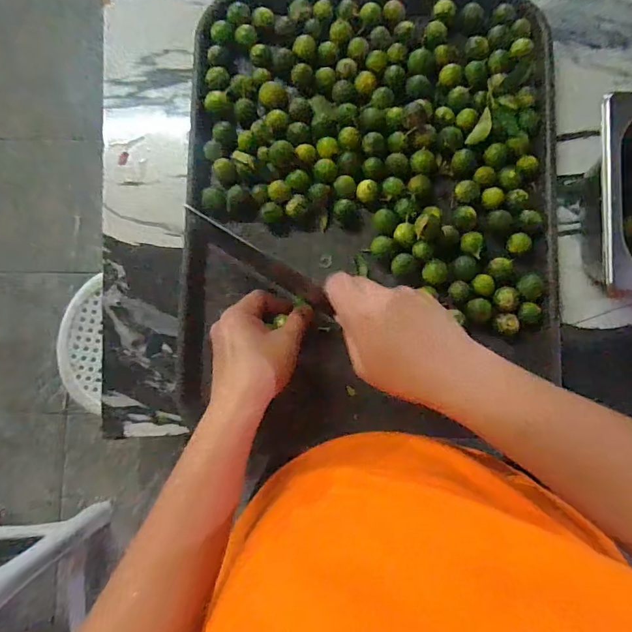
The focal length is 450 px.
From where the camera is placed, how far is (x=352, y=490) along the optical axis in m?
0.32

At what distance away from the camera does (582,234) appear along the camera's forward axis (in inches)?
16.05

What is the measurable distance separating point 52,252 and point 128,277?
1.28 m

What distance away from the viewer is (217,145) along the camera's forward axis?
17.20 inches

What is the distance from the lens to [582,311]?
0.41 m

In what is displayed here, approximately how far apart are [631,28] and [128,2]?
51.5cm

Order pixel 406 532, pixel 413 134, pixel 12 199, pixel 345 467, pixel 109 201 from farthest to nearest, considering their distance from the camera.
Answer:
pixel 12 199, pixel 109 201, pixel 413 134, pixel 345 467, pixel 406 532

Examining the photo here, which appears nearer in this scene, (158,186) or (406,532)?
(406,532)

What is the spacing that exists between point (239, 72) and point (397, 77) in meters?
0.15

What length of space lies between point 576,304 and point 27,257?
1.57 m

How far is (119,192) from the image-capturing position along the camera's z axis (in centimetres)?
45.2

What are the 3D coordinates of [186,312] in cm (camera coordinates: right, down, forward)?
(-12.1, -0.4, 42.7)

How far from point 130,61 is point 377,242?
318mm

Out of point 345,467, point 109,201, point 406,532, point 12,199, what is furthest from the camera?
point 12,199

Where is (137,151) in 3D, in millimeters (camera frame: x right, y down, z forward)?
(-177, -165, 456)

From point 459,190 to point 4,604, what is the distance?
125.1 cm

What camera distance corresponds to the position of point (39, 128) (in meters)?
1.50

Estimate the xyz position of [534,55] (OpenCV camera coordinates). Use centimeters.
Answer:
(21.1, -25.0, 41.4)

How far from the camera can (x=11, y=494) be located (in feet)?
4.44

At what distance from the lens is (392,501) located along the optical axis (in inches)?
11.74

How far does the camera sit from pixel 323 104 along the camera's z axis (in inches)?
16.93

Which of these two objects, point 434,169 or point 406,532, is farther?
point 434,169

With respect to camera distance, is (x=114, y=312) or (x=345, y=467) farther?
(x=114, y=312)
